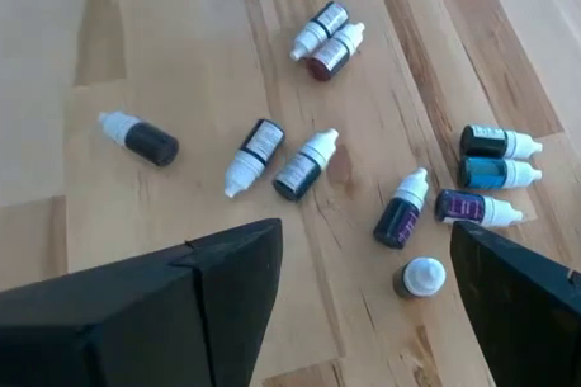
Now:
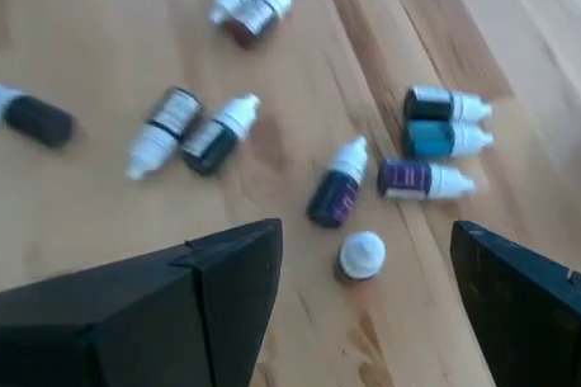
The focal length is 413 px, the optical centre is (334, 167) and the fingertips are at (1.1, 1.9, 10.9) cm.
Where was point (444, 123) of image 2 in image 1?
[498, 159]
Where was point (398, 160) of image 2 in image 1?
[455, 190]
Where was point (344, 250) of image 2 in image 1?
[407, 270]
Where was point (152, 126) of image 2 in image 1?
[245, 152]
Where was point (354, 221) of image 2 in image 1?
[415, 244]
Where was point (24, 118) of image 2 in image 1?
[141, 142]
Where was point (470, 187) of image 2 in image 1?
[519, 218]
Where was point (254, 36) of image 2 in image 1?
[330, 72]
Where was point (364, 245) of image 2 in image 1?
[427, 268]
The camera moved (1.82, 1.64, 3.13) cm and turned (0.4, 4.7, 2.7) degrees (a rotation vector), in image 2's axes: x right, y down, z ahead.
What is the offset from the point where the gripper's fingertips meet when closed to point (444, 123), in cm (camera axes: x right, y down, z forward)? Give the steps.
Match in image 1: (498, 159)
Lens distortion: small
Corrected for the turn = (498, 159) rotated by (-0.4, -4.7, -2.7) degrees = (459, 155)
Parallax in y = 155 - 123 = 32 px
Pixels from centre = 155 - 167 = -12 px
Depth = (focal length * move down - pixels from centre * move ahead) / parallax = (413 * 1.64 - (-12) * 3.13) / 32 = (677.32 - (-37.56)) / 32 = 714.88 / 32 = 22.3 cm
Right of the camera = (x - centre x) * depth / focal length = (444 - 334) * 22.3 / 413 = 5.9 cm
Down from the camera = (y - centre y) * depth / focal length = (123 - 167) * 22.3 / 413 = -2.4 cm
Offset = (right, down, depth) - fingertips = (5.9, -2.4, 22.3) - (1.1, 1.9, 10.9) = (4.8, -4.3, 11.4) cm
Between the fingers? no
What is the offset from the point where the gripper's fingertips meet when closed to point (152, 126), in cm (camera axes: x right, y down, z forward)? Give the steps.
Match in image 1: (245, 152)
Lens distortion: small
Corrected for the turn = (245, 152) rotated by (-0.4, -4.7, -2.7) degrees = (208, 160)
Parallax in x = 208 - 152 = 56 px
Pixels from centre = 208 - 334 = -126 px
Depth = (focal length * move right - pixels from centre * move ahead) / parallax = (413 * 1.82 - (-126) * 3.13) / 56 = (751.66 - (-394.38)) / 56 = 1146.04 / 56 = 20.5 cm
Right of the camera = (x - centre x) * depth / focal length = (152 - 334) * 20.5 / 413 = -9.0 cm
Down from the camera = (y - centre y) * depth / focal length = (126 - 167) * 20.5 / 413 = -2.0 cm
Offset = (right, down, depth) - fingertips = (-9.0, -2.0, 20.5) - (1.1, 1.9, 10.9) = (-10.1, -3.9, 9.6) cm
Between the fingers? no
